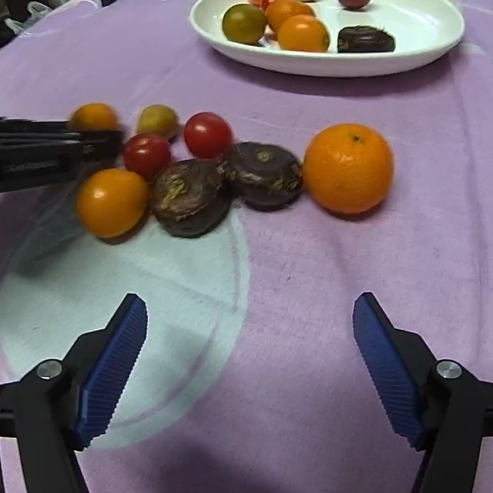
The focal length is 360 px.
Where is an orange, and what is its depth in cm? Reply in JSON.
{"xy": [346, 161], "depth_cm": 15.5}
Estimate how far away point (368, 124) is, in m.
0.215
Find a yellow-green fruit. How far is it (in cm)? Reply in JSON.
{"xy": [244, 23], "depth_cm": 26.2}
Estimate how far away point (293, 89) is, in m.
0.248
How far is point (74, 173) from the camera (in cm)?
15.5
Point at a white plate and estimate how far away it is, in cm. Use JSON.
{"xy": [426, 23], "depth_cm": 28.4}
